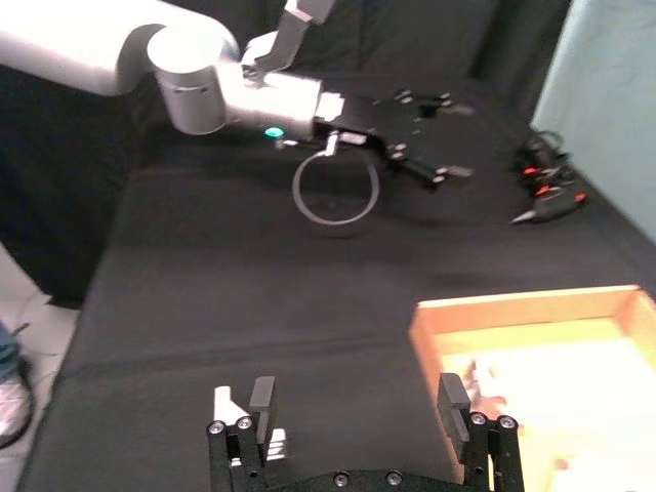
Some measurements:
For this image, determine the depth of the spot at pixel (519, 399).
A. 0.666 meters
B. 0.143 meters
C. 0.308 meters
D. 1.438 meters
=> C. 0.308 meters
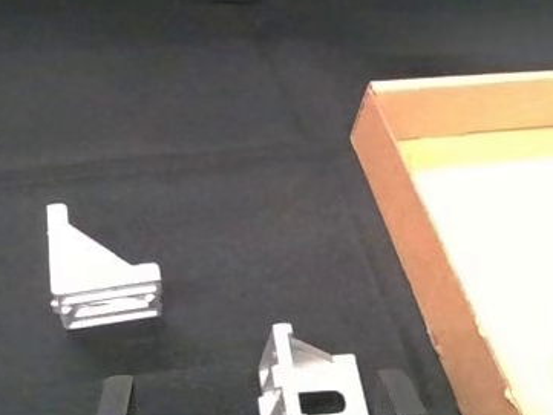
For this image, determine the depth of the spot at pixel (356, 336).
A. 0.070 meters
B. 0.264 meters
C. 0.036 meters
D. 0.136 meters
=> B. 0.264 meters
